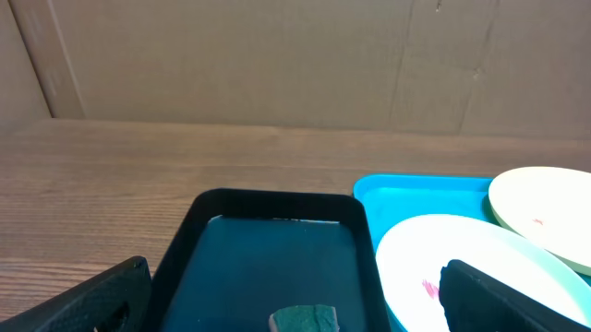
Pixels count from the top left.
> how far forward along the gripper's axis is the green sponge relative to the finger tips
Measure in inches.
3.2
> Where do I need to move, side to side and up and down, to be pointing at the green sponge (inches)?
right by 0.1, down by 5.2
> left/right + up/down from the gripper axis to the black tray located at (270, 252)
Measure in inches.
left by 1.1, down by 6.0
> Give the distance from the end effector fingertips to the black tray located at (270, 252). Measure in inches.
9.2
